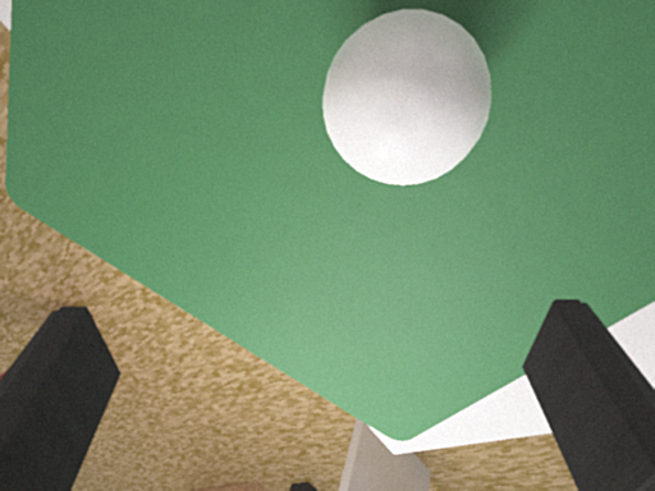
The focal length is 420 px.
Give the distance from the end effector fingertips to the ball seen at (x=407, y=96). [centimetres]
9 cm
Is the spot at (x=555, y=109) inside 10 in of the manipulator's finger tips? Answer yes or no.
yes
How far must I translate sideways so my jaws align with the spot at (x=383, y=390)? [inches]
2 in right
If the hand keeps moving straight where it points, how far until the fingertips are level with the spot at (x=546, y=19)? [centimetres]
13 cm
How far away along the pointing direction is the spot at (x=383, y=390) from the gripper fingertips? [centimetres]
13 cm
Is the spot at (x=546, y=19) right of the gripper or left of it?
right
